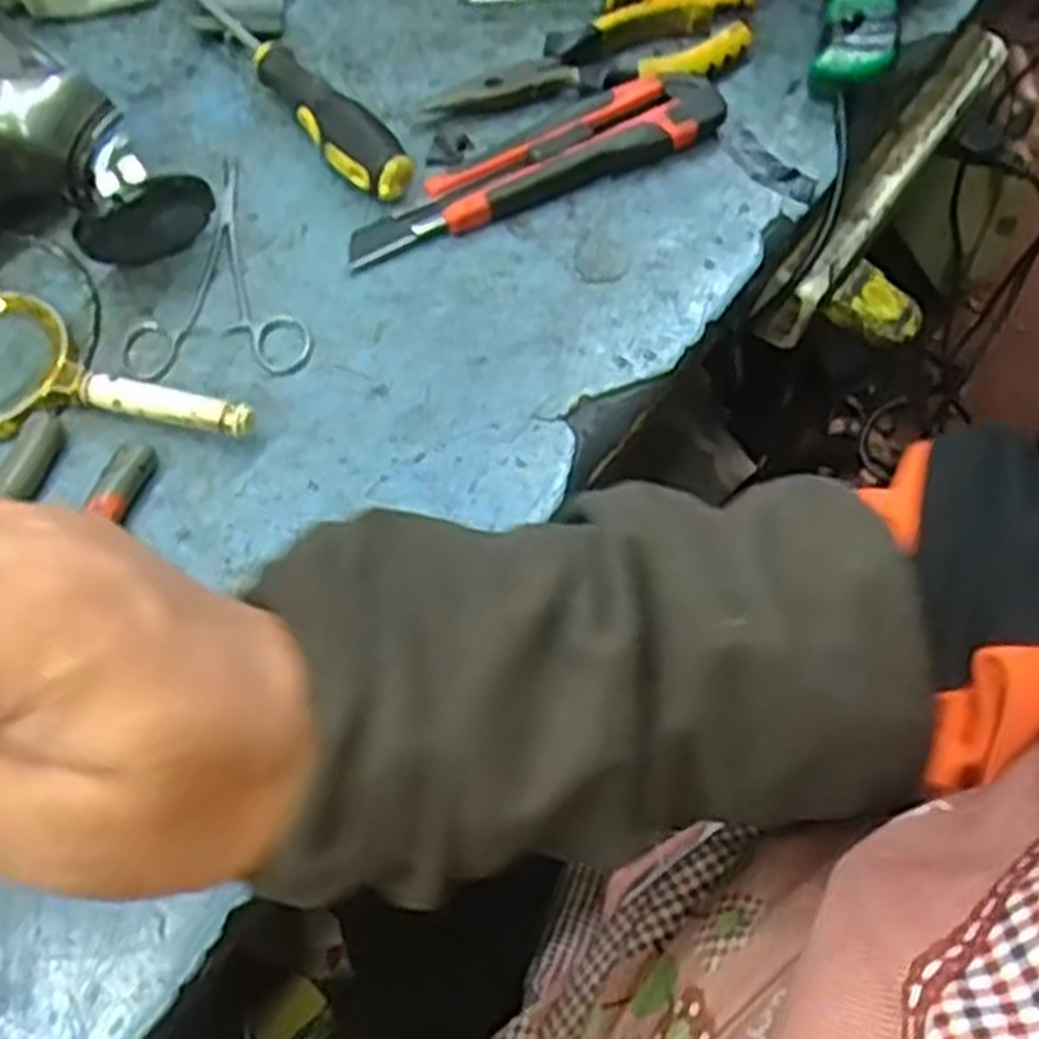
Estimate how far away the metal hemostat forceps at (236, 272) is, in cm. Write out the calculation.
Edge pixels: (234, 161), (132, 374)
True size ≈ 10.1 cm
Apparent size = √((234 − 132)² + (374 − 161)²) = 236 px
Focal length ≈ 1070 px
Distance = focal length × true size ÷ apparent size = 1070 × 10.1 ÷ 236 = 45.8 cm
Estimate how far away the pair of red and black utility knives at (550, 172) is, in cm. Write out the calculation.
Edge pixels: (349, 239), (722, 96)
True size ≈ 18.0 cm
Apparent size = √((722 − 349)² + (239 − 96)²) = 399 px
Distance = focal length × true size ÷ apparent size = 1070 × 18.0 ÷ 399 = 48.3 cm
